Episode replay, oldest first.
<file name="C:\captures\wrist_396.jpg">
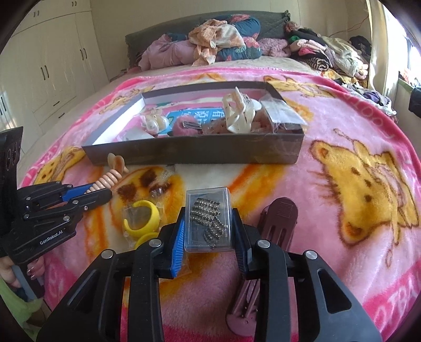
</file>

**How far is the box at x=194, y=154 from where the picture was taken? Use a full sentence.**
The box at x=194, y=154 sits 17.5 cm from the camera.

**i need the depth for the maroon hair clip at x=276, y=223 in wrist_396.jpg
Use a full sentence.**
The camera depth at the maroon hair clip at x=276, y=223 in wrist_396.jpg is 10.7 cm.

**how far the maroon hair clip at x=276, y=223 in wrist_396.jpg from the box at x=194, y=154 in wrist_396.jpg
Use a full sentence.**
Taking depth into account, the maroon hair clip at x=276, y=223 in wrist_396.jpg and the box at x=194, y=154 in wrist_396.jpg are 11.0 cm apart.

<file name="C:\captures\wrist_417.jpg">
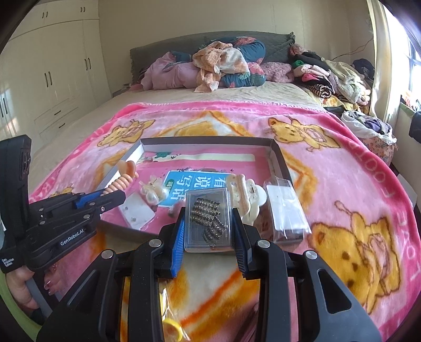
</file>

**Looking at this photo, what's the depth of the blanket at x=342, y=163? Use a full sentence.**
Seen from the camera, the blanket at x=342, y=163 lies at a depth of 28.0 cm.

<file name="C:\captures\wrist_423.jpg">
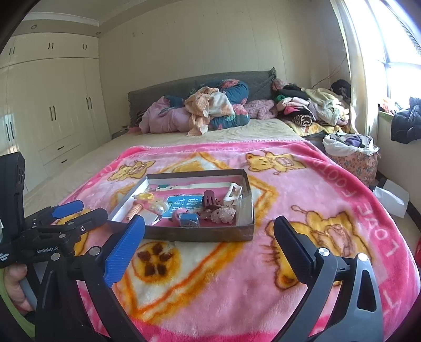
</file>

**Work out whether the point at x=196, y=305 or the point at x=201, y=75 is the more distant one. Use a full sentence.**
For the point at x=196, y=305 versus the point at x=201, y=75, the deeper object is the point at x=201, y=75.

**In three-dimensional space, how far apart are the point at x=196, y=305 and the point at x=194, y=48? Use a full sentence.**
Between the point at x=196, y=305 and the point at x=194, y=48, the distance is 263.5 cm.

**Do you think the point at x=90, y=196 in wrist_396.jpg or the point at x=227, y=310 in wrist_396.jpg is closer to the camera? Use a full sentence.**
Between the point at x=90, y=196 in wrist_396.jpg and the point at x=227, y=310 in wrist_396.jpg, the one that comes first in depth is the point at x=227, y=310 in wrist_396.jpg.

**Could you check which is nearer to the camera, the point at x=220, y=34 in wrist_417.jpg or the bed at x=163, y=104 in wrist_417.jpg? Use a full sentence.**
Of the point at x=220, y=34 in wrist_417.jpg and the bed at x=163, y=104 in wrist_417.jpg, the lower depth value goes to the bed at x=163, y=104 in wrist_417.jpg.

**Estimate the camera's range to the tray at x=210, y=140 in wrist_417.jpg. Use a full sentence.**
In camera coordinates, the tray at x=210, y=140 in wrist_417.jpg has a depth of 33.6 cm.

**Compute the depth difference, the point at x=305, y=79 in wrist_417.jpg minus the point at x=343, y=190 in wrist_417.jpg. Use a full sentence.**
Relative to the point at x=343, y=190 in wrist_417.jpg, the point at x=305, y=79 in wrist_417.jpg is further back by 89.1 cm.

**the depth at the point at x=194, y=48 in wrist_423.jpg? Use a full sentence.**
Seen from the camera, the point at x=194, y=48 in wrist_423.jpg lies at a depth of 185.9 cm.

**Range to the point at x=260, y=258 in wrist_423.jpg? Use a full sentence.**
The point at x=260, y=258 in wrist_423.jpg appears at a camera distance of 22.1 cm.

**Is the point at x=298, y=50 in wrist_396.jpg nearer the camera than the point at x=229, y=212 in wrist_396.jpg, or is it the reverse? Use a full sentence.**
Looking at the point at x=298, y=50 in wrist_396.jpg and the point at x=229, y=212 in wrist_396.jpg, what sits nearer the lens is the point at x=229, y=212 in wrist_396.jpg.

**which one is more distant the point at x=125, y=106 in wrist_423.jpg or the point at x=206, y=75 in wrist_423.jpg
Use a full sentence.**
Of the point at x=125, y=106 in wrist_423.jpg and the point at x=206, y=75 in wrist_423.jpg, the more distant from the viewpoint is the point at x=125, y=106 in wrist_423.jpg.

